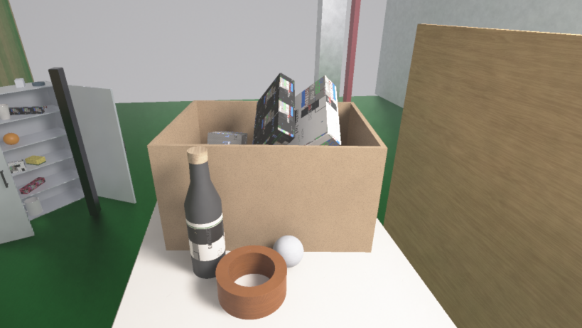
the bottle seen at 203,216 to the box seen at 317,115 dist - 10.8 inches
the spot at 450,230 range from camera - 36.2 inches
d(the spot at 362,185, the spot at 450,230) - 19.6 inches
distance camera to the bottle seen at 203,216 - 20.1 inches
the spot at 507,99 depth (from camera) - 27.7 inches
the spot at 10,173 or the box seen at 317,115 in front - the box seen at 317,115
shallower of the spot at 281,159 and the spot at 379,228 - the spot at 281,159
